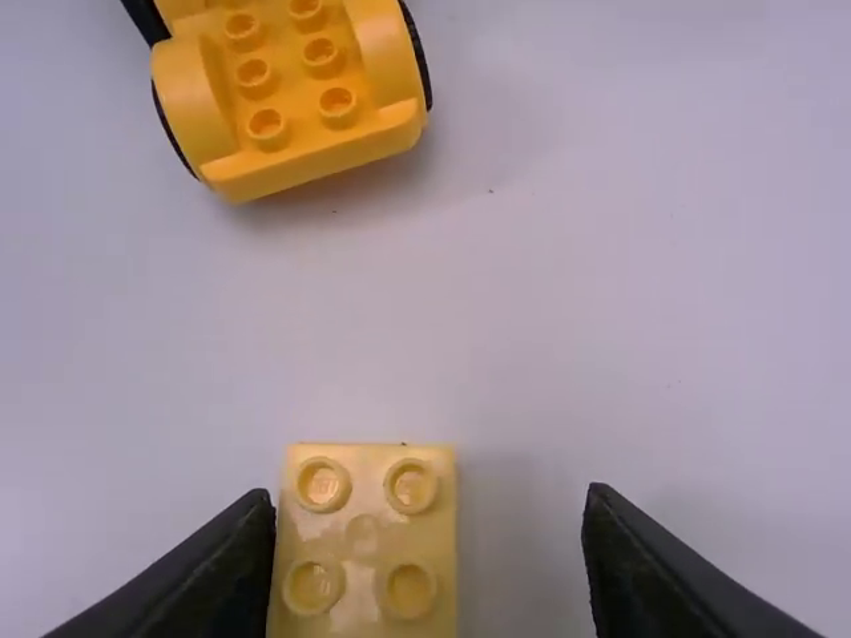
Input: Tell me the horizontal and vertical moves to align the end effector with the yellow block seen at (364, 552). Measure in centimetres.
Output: Left 1.1 cm / down 0.1 cm.
